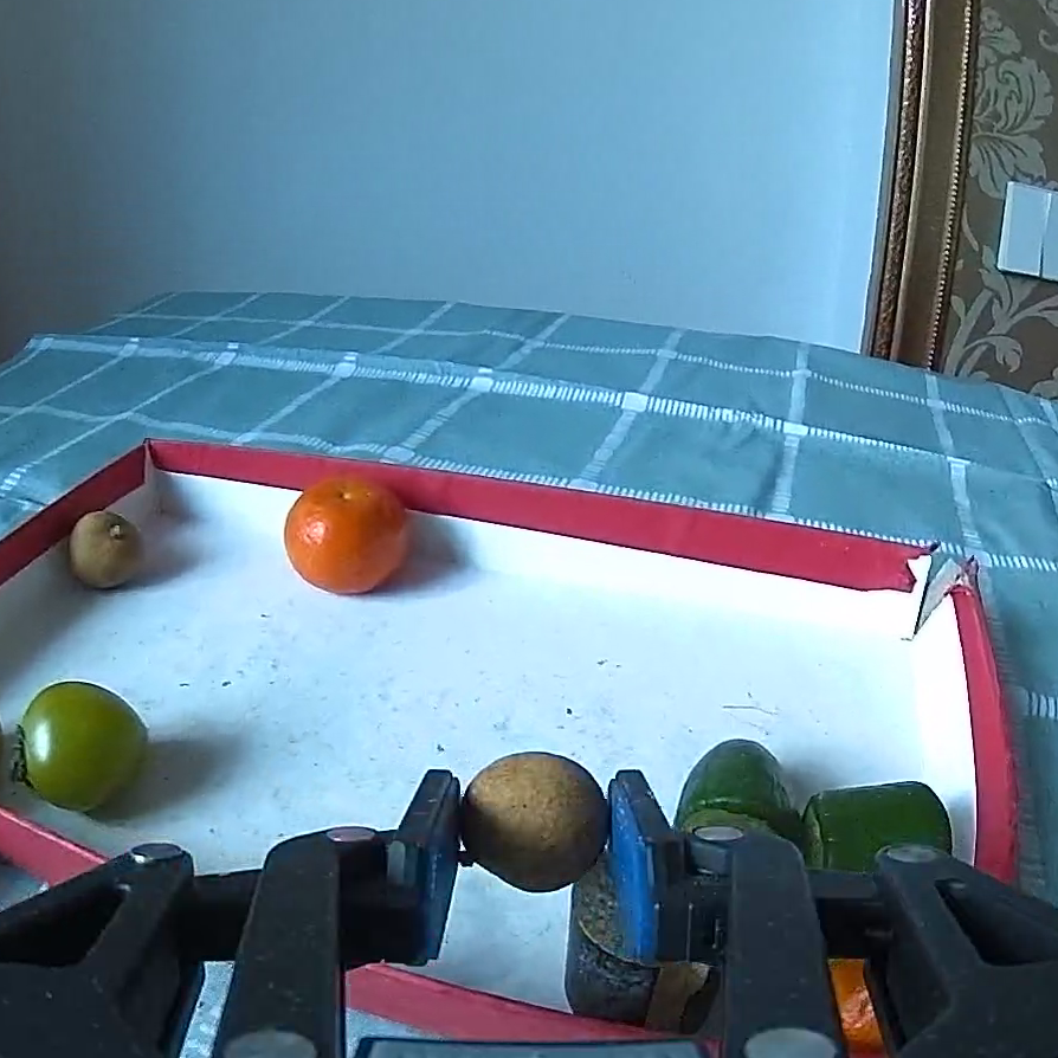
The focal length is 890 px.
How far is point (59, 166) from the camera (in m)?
0.792
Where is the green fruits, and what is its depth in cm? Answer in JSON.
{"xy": [81, 743], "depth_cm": 20.3}
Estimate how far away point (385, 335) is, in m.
0.594
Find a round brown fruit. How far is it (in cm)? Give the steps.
Location: (536, 818)
Edges: (534, 752), (534, 892)
Size in pixels = 892 - 752 = 140 px
True size ≈ 2.1 cm
Distance from the camera = focal length · true size / size in pixels = 890 · 2.1 / 140 = 13.3 cm
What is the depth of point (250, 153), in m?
0.792
